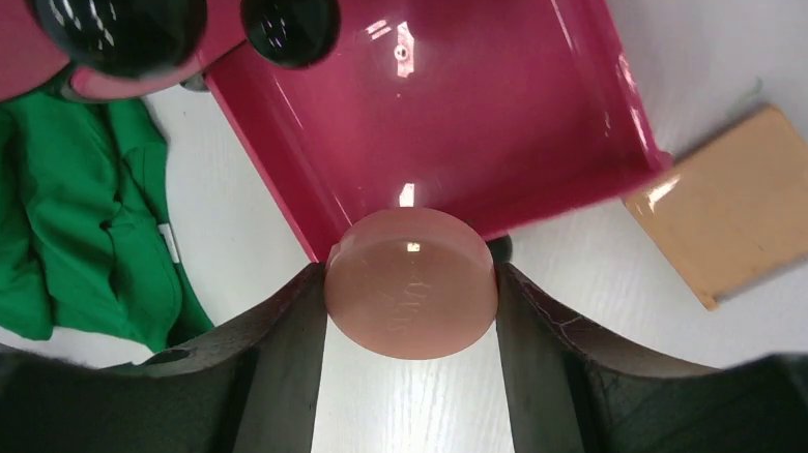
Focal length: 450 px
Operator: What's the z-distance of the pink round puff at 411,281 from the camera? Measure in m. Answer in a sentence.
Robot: Relative to the camera, the pink round puff at 411,281 sits at a depth of 0.134 metres.
